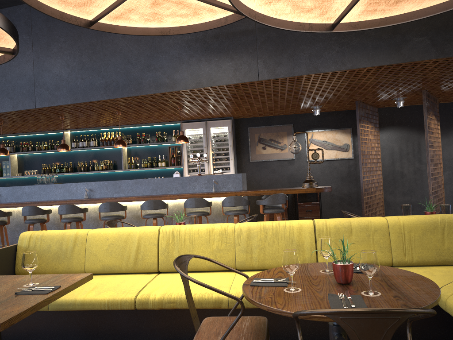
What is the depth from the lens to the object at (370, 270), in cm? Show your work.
Opposite edges: (369, 249), (370, 295)
True span across the view ≈ 22.5 cm
Span in pixels = sqrt((370 - 369)^2 + (295 - 249)^2) = 46 px
Focal length ≈ 390 px
Distance from the camera = focal length * true span / span in pixels = 390 * 22.5 / 46 = 190.8 cm
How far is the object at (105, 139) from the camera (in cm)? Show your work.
Opposite edges: (105, 132), (106, 146)
True span across the view ≈ 34.0 cm
Span in pixels = sqrt((106 - 105)^2 + (146 - 132)^2) = 14 px
Distance from the camera = focal length * true span / span in pixels = 390 * 34.0 / 14 = 947.1 cm
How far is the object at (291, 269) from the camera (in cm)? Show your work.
Opposite edges: (289, 249), (292, 292)
True span across the view ≈ 22.5 cm
Span in pixels = sqrt((292 - 289)^2 + (292 - 249)^2) = 43 px
Distance from the camera = focal length * true span / span in pixels = 390 * 22.5 / 43 = 204.1 cm
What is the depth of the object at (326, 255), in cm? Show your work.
Opposite edges: (324, 237), (327, 273)
True span across the view ≈ 22.0 cm
Span in pixels = sqrt((327 - 324)^2 + (273 - 237)^2) = 36 px
Distance from the camera = focal length * true span / span in pixels = 390 * 22.0 / 36 = 238.3 cm
